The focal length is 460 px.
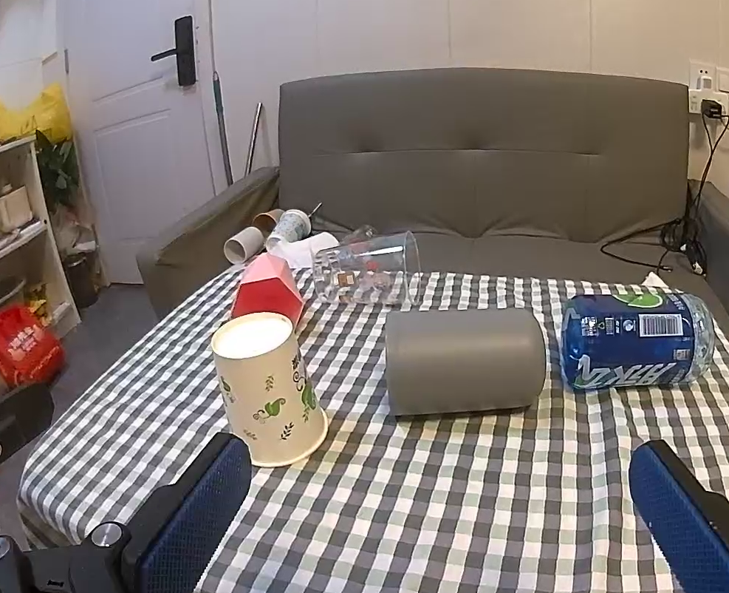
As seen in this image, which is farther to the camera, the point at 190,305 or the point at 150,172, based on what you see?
the point at 150,172

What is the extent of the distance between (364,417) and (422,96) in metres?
0.94

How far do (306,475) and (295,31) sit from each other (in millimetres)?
1162

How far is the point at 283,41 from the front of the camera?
1.10 meters

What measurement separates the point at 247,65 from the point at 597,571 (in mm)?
1341

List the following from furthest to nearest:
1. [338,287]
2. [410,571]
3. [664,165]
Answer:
[664,165] → [338,287] → [410,571]

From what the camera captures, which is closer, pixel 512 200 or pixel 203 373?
pixel 203 373

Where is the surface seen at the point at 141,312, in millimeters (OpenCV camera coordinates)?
(-840, 52, 1560)

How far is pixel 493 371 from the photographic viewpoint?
0.872 feet

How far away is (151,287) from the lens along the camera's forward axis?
0.92 metres

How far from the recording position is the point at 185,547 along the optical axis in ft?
0.24

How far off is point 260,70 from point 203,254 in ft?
1.84

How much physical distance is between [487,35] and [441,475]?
1.06m

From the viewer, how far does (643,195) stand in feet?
3.15

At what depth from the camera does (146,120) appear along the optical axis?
1338mm

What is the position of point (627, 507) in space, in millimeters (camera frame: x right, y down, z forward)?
(139, 116, 198)

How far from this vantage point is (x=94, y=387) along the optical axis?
36.4 cm

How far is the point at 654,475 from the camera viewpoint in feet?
0.26

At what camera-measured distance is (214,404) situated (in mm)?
334

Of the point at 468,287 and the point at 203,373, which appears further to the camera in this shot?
the point at 468,287

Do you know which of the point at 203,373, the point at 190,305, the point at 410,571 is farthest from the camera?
the point at 190,305

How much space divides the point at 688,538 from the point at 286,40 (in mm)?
1301

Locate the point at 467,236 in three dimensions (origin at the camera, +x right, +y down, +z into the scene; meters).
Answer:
(0.261, -0.155, 1.134)
